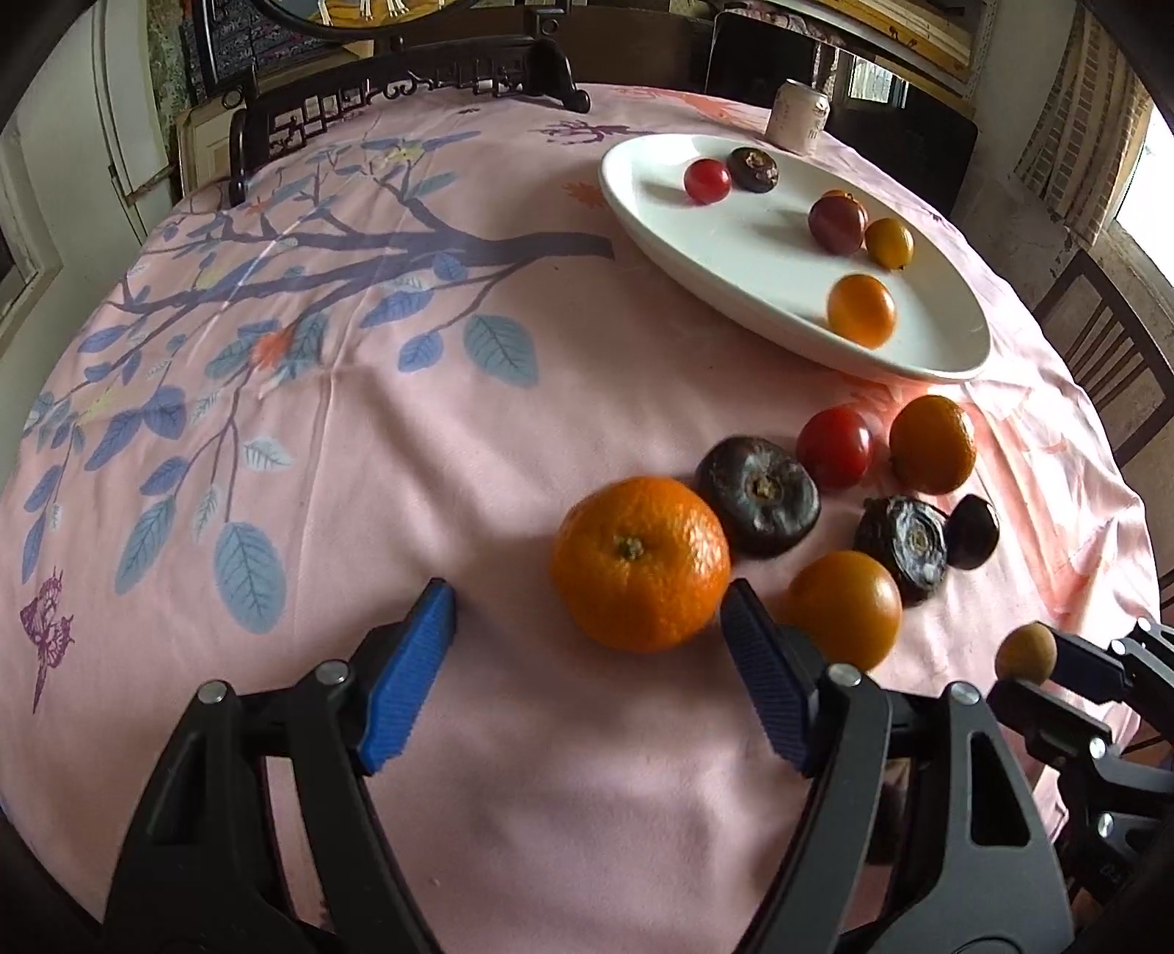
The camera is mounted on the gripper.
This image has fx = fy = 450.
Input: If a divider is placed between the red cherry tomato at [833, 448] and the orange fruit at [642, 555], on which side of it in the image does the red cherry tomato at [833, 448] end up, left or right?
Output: right
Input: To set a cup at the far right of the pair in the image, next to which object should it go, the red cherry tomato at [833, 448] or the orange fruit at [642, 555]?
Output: the red cherry tomato
